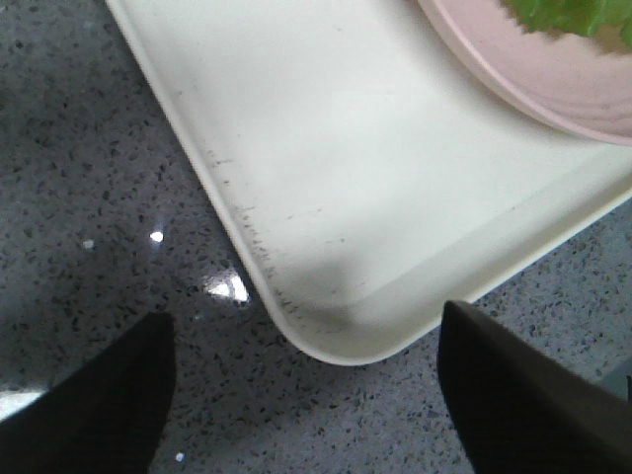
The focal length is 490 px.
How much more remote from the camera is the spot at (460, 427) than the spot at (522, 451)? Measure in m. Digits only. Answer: 0.027
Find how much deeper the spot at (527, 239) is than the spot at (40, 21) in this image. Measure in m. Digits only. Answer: 0.042
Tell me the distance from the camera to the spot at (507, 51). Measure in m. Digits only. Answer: 0.187
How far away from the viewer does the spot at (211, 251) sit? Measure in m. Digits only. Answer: 0.157
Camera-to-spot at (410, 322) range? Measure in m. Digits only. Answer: 0.169
